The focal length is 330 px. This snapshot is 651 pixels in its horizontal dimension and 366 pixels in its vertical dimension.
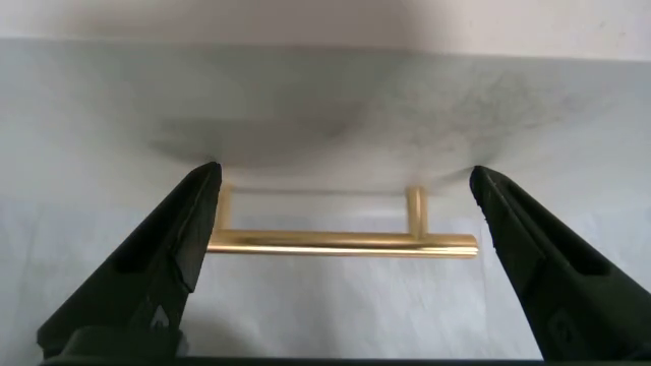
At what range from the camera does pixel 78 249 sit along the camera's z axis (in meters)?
0.56

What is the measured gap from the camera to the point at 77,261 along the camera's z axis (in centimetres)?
55.9

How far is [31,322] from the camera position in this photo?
0.55 metres

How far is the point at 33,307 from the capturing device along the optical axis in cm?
56.6
